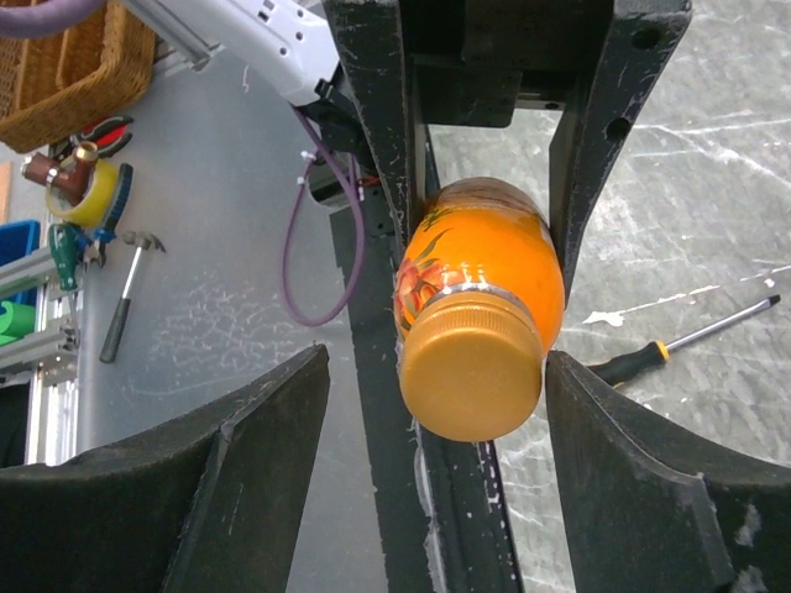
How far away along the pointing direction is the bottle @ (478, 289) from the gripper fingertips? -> about 23mm
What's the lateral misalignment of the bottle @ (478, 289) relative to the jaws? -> right 13mm
